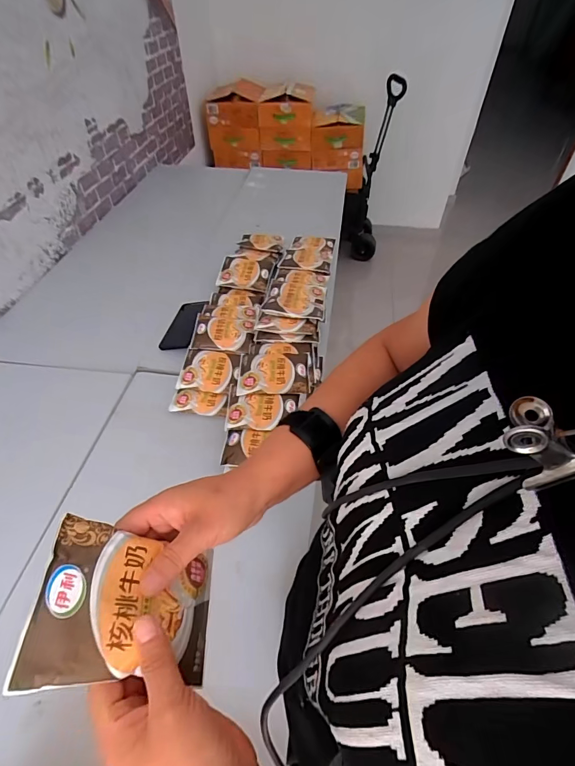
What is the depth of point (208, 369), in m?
0.76
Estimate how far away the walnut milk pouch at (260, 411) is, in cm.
68.6
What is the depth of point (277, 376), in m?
0.72
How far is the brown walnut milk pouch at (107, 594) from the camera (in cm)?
27.7
